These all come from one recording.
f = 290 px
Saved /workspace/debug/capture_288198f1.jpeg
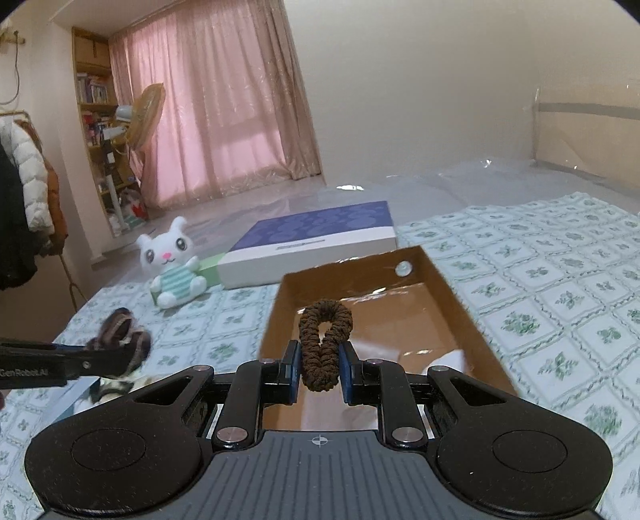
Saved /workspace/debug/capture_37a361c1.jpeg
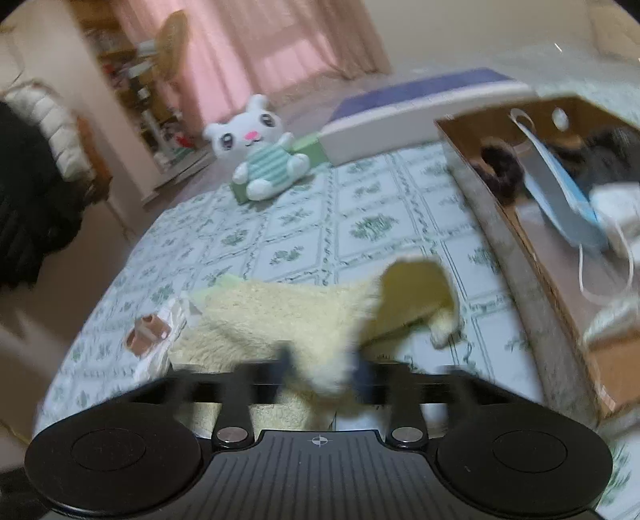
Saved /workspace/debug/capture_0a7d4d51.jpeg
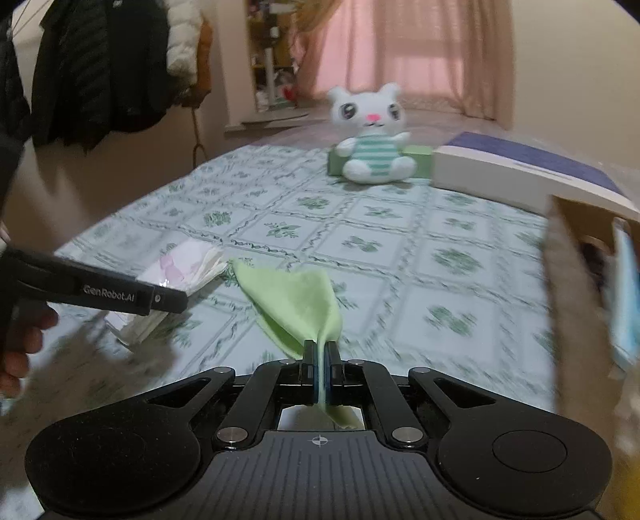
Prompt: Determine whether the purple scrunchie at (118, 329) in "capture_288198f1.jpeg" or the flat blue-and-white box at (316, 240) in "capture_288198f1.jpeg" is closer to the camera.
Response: purple scrunchie

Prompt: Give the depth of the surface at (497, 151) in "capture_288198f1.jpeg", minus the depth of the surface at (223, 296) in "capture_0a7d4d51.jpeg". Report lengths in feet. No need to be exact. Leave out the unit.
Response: 3

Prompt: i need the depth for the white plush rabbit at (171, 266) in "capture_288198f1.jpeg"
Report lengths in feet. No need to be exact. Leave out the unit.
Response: 2

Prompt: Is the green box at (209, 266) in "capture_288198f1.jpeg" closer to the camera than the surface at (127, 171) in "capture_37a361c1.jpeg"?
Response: yes

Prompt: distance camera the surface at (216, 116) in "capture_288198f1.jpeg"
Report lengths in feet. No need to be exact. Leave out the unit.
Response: 6

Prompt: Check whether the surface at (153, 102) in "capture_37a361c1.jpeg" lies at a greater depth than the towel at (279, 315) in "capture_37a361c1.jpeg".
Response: yes

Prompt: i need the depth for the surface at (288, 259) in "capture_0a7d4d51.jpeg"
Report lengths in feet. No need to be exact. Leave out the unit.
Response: 1

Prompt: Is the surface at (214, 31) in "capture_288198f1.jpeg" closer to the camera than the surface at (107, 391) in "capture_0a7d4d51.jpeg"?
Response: no

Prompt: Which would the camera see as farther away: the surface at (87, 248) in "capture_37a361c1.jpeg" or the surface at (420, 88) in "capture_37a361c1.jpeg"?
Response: surface at (87, 248) in "capture_37a361c1.jpeg"

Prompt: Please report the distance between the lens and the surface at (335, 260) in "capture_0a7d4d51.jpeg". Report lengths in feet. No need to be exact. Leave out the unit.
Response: 1

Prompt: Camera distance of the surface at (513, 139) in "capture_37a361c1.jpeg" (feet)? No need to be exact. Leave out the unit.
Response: 1

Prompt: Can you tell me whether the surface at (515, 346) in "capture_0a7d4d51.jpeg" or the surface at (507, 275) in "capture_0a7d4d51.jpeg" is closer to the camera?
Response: surface at (515, 346) in "capture_0a7d4d51.jpeg"

